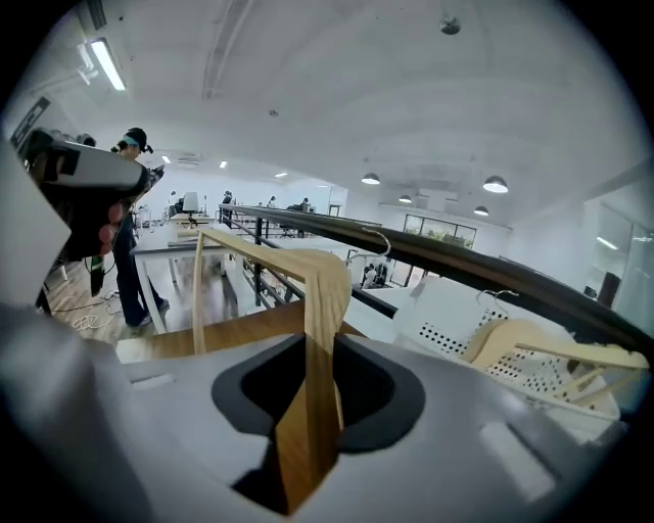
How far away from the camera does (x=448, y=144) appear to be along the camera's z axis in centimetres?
267.7

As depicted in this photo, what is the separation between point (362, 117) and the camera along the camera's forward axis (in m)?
2.853

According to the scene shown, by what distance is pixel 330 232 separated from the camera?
57.3 cm

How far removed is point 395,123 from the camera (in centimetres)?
270.4

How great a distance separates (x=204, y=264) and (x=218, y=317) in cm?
143.3

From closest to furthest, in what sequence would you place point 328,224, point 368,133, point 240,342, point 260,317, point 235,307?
point 240,342 < point 260,317 < point 328,224 < point 235,307 < point 368,133

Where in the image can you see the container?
(460, 318)

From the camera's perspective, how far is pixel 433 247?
1.066ft

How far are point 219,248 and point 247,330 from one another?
2.709ft

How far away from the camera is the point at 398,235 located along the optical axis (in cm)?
39.6

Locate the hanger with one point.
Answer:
[318, 296]

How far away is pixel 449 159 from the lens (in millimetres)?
3210

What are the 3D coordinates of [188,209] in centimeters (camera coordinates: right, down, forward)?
(-123.7, -44.2, 112.6)

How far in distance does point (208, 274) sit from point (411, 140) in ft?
17.454

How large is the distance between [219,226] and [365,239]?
1855 millimetres

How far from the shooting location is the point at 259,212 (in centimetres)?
109.9

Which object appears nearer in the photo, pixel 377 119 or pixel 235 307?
pixel 235 307

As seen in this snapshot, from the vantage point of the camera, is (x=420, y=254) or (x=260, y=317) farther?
(x=260, y=317)

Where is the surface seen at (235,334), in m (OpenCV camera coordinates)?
(-0.220, 0.194, 0.336)
